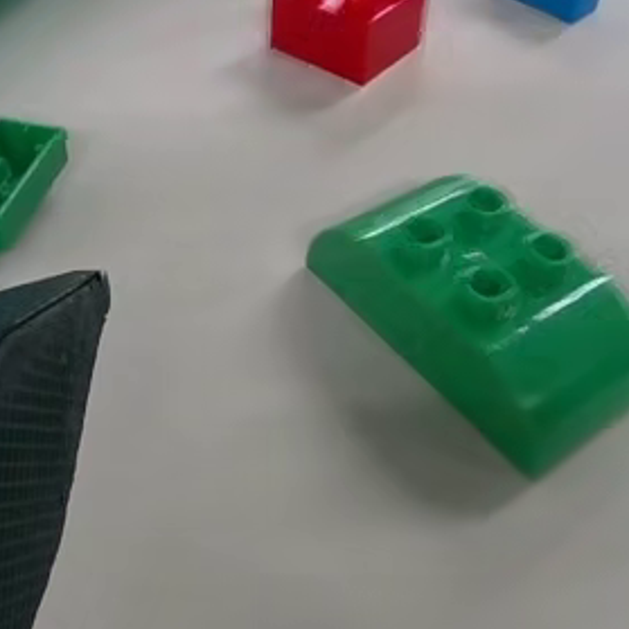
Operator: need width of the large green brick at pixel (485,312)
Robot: approximately 36 mm
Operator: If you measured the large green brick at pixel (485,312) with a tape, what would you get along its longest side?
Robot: approximately 58 mm
